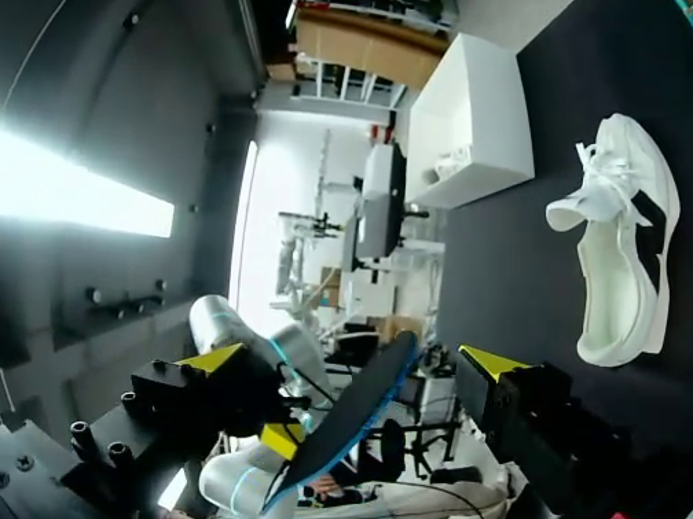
Input: Estimate how far from the lens the point at (x=316, y=36) is.
Output: ~8.8 ft
Input: What is the depth value of the point at (x=415, y=132)?
Output: ~2.5 ft
Input: Estimate how far from the lens the point at (x=154, y=99) is.
Output: ~8.1 ft
